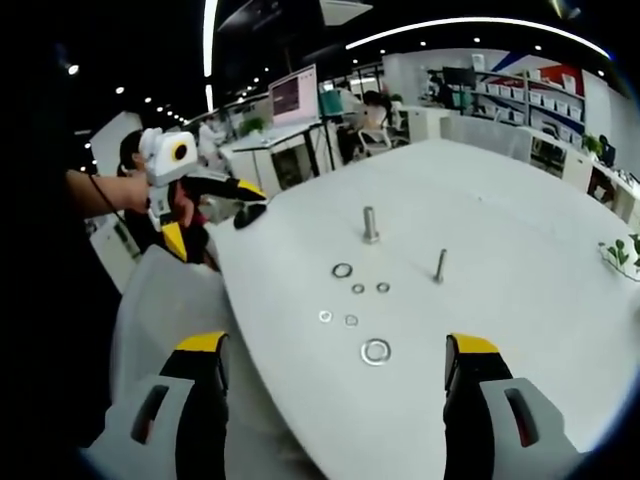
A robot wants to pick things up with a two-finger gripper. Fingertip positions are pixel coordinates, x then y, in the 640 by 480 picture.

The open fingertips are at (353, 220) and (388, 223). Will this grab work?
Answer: Yes

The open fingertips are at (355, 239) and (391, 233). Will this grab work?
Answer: No

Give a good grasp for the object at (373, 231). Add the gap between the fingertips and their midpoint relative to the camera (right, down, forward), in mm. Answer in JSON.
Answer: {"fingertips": [[359, 231], [380, 216]], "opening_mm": 56, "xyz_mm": [75, -37, 363]}

